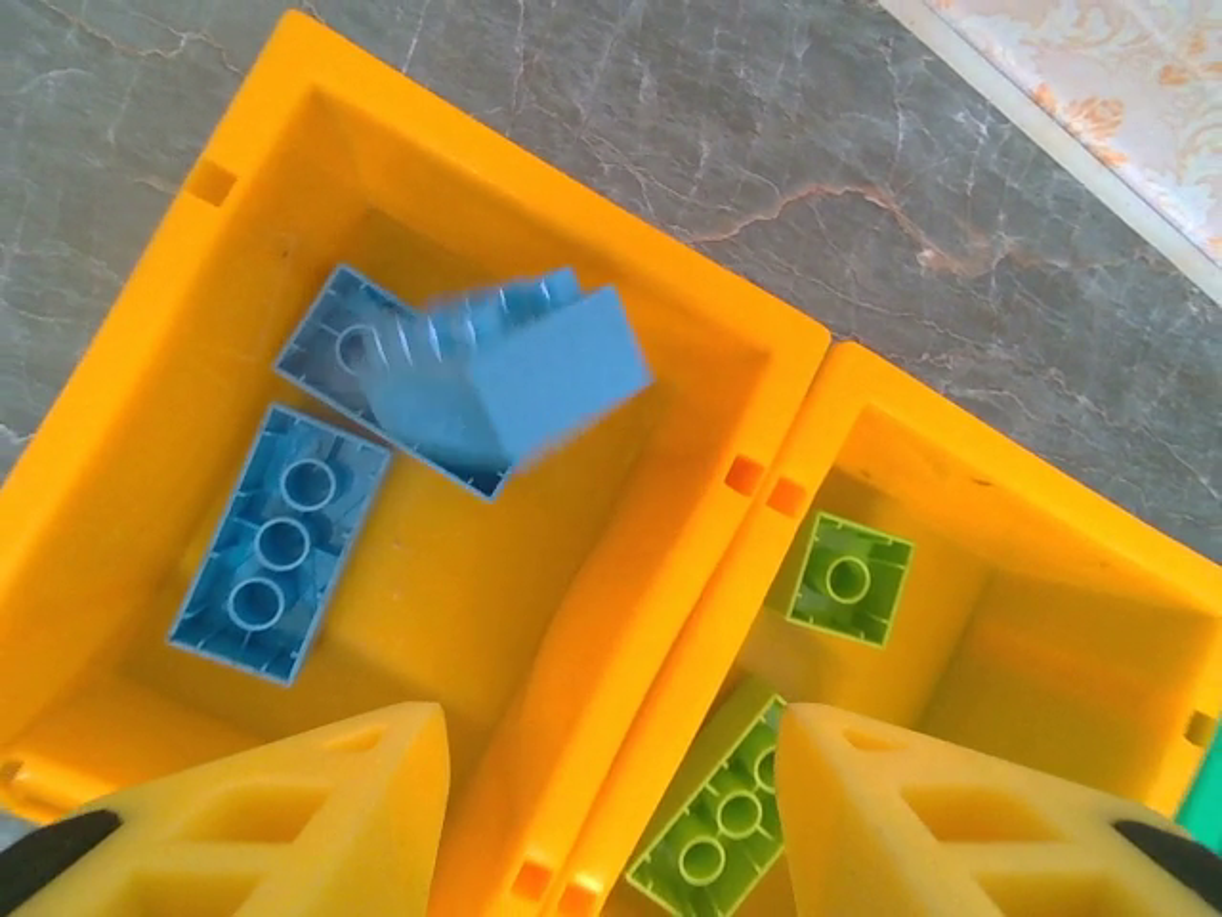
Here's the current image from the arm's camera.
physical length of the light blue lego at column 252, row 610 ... 0.062 meters.
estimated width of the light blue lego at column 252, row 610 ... 0.031 meters.
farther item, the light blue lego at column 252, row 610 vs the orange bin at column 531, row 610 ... The orange bin.
